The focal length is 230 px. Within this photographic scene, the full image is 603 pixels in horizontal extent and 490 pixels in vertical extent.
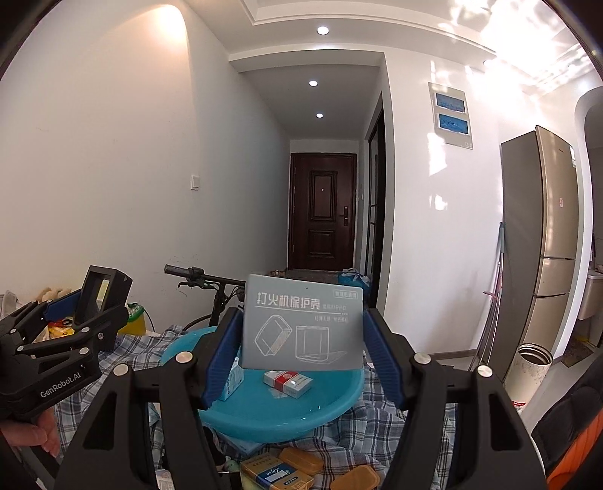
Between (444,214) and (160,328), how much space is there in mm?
1886

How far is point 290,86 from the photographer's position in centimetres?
199.5

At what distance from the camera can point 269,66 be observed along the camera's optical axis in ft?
5.047

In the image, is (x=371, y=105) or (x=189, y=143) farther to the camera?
(x=371, y=105)

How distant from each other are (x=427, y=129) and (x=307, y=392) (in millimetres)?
1652

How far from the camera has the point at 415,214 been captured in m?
1.381

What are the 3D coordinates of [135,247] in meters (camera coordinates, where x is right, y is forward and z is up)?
(-0.767, 0.879, 0.020)

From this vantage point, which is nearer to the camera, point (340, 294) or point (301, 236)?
point (340, 294)

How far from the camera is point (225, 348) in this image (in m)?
0.082

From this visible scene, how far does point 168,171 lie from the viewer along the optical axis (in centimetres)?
105.7

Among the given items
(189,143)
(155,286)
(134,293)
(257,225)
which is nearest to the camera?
(134,293)

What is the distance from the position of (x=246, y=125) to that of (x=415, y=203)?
169.0 cm

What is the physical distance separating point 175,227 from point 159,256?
21.1cm

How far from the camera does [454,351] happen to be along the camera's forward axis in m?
1.472

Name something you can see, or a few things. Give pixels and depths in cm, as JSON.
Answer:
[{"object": "grey printed box", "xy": [302, 324], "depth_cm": 10.6}, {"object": "red-and-white pack", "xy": [288, 383], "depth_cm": 40.5}]

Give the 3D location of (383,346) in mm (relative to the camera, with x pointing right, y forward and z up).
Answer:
(32, 80, -37)

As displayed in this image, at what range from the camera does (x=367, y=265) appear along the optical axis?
3.034 m

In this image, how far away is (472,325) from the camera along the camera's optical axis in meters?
1.413
